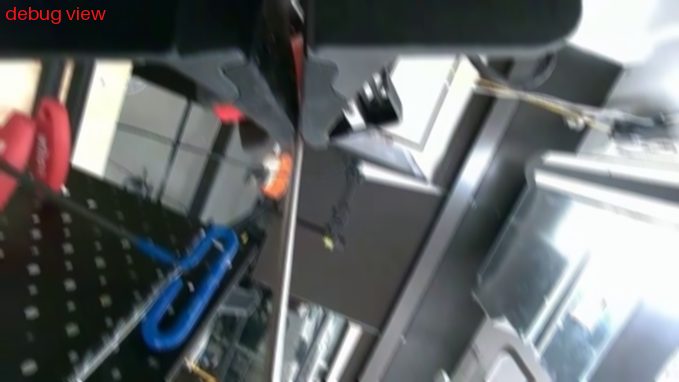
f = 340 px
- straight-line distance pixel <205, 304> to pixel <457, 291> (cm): 337
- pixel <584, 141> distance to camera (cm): 296
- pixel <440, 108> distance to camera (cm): 308
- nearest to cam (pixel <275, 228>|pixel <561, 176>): pixel <561, 176>
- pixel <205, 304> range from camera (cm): 23
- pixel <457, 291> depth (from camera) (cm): 323
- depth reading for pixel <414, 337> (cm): 332
